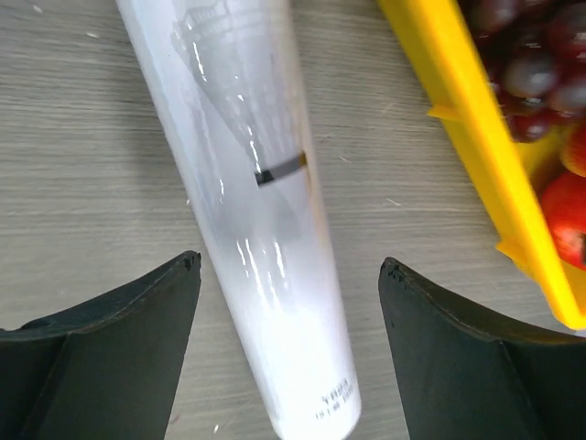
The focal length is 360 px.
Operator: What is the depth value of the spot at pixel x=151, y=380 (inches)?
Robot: It's about 4 in away.
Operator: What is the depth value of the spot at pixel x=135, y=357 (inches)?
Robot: It's about 4 in away.
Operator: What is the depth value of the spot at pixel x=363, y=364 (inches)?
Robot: It's about 12 in away.
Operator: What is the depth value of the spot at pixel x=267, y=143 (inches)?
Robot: It's about 6 in away.
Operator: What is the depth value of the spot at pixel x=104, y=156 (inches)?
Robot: It's about 7 in away.
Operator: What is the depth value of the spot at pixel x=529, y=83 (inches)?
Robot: It's about 6 in away.
